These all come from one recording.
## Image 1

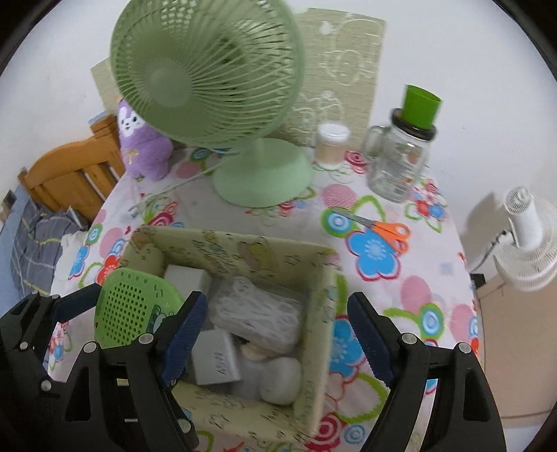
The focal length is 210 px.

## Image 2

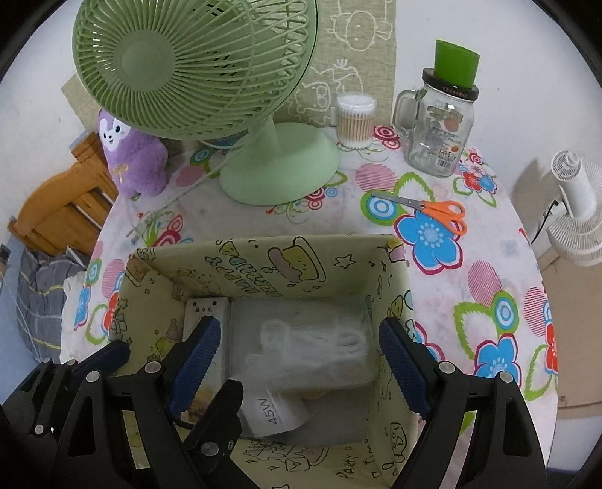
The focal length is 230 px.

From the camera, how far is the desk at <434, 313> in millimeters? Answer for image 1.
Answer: The camera is 215 mm from the desk at <434, 313>.
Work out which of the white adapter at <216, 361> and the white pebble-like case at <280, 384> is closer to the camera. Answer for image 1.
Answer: The white pebble-like case is the nearer one.
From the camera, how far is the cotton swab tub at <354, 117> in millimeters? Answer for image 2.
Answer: Estimated at 266 mm.
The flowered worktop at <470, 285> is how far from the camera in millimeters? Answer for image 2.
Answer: It's about 197 mm away.
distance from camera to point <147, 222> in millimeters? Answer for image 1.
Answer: About 321 mm from the camera.
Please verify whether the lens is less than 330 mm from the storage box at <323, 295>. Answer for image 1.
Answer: yes
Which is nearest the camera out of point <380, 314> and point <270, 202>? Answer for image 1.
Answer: Pretty sure it's point <380, 314>.
